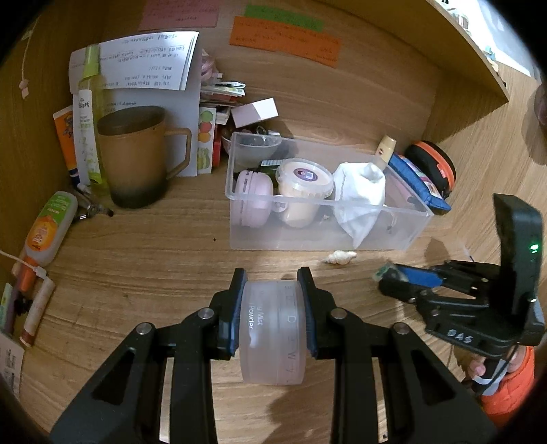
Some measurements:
Prompt: Of the frosted powder jar near 272,333 and the wooden bench near 137,260, which is a longer way from the camera?
Response: the wooden bench

Prompt: I'd like to know which is nearer the camera: the spot at pixel 275,363 or the spot at pixel 411,283.
Response: the spot at pixel 275,363

Prompt: What is the distance between the camera and the spot at pixel 108,123?
Response: 16.3 cm

Prompt: Compute the norm of the vector from the spot at pixel 275,363 to the wooden bench near 137,260.
Response: 17.5 cm

Prompt: Find how much deeper the spot at pixel 407,125 is than the spot at pixel 213,166 in this image.
Response: 8.8 cm

Prompt: How far away does the spot at pixel 309,323 sit from the point where this was shot?
Response: 7.7 cm

